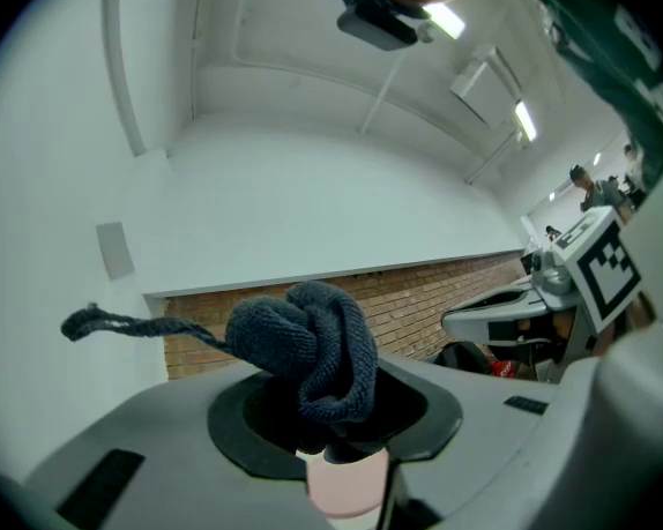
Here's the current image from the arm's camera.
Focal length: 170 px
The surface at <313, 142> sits 138.4 cm from the camera.
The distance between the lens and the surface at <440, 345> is 104.4 cm.
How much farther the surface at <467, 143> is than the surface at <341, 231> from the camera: 116.8 cm.
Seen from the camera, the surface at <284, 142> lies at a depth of 125.9 cm.
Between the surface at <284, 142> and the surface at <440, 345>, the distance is 196.9 cm.
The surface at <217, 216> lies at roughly 79.1 cm from the camera.
